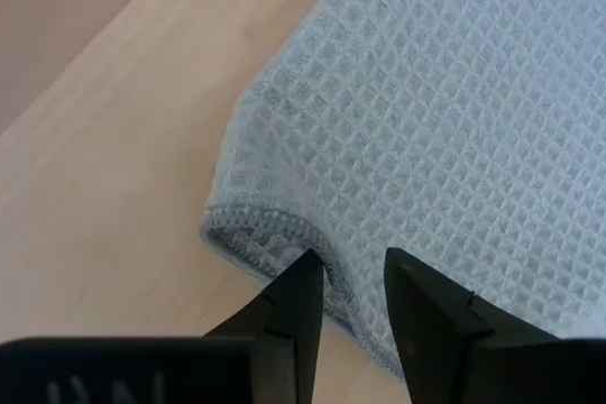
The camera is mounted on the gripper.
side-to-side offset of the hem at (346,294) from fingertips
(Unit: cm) My estimate is 0.1 cm left.
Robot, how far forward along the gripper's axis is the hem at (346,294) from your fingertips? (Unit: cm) 1.0 cm forward.
